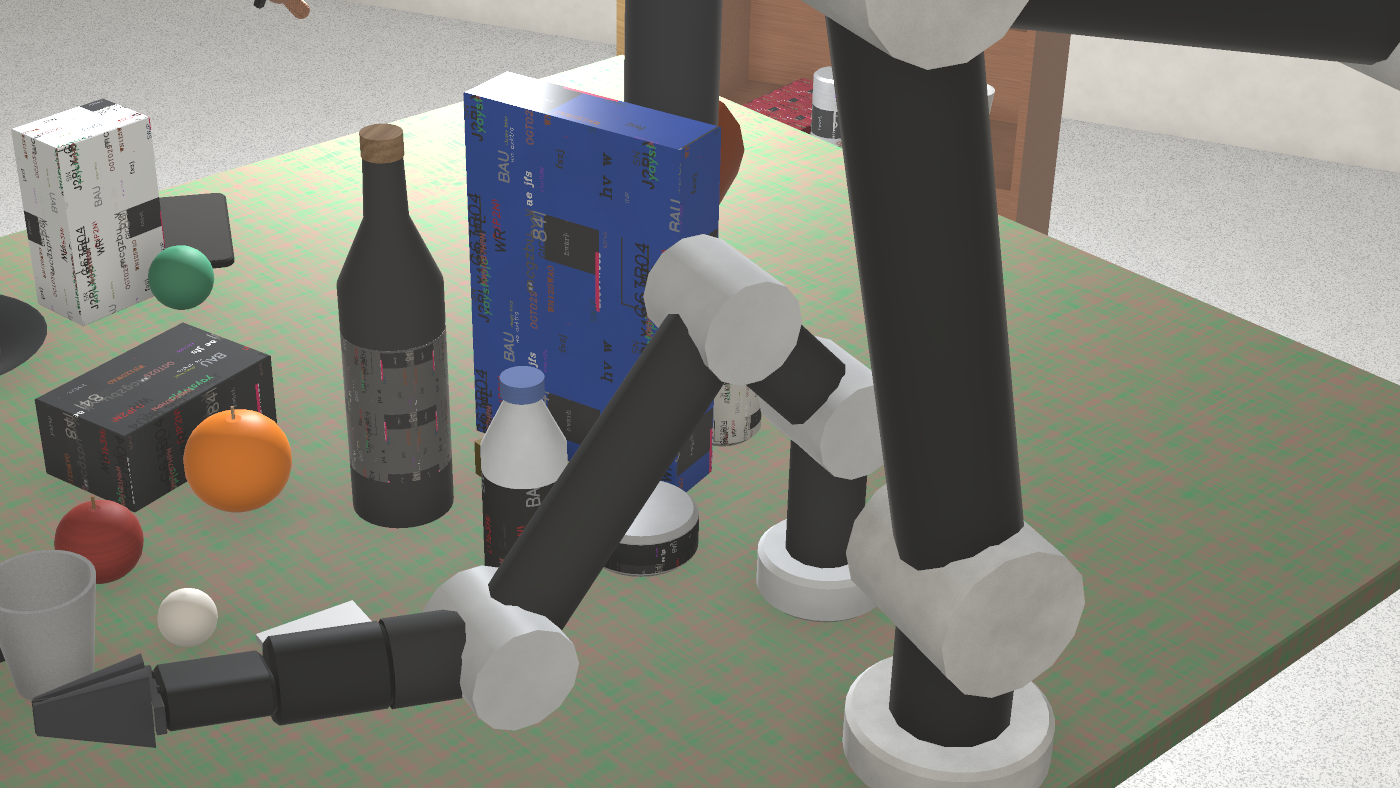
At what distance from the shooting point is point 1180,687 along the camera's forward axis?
1387 millimetres

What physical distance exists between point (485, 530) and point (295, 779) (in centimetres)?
22.8

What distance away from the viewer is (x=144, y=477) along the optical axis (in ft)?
5.059

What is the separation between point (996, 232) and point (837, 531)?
1.220 feet

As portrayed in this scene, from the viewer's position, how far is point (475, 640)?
1.235m

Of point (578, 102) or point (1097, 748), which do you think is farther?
point (578, 102)

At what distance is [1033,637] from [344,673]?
1.340ft

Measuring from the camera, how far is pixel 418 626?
124.1 centimetres

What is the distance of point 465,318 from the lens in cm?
182.6

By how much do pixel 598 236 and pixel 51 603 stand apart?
0.457 meters

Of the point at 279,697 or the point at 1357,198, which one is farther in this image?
the point at 1357,198

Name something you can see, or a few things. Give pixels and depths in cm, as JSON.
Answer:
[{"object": "bottle", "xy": [394, 351], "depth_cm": 146.1}, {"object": "box", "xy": [147, 412], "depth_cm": 154.2}]

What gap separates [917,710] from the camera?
127.1cm

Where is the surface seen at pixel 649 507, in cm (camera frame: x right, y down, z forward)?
(-3.7, 8.3, 150.2)

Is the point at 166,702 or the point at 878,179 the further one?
the point at 166,702

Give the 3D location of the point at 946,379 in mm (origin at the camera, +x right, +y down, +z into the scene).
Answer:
(135, -8, 1126)

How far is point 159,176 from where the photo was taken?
368.5 cm

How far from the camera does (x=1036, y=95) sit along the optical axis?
9.970 ft
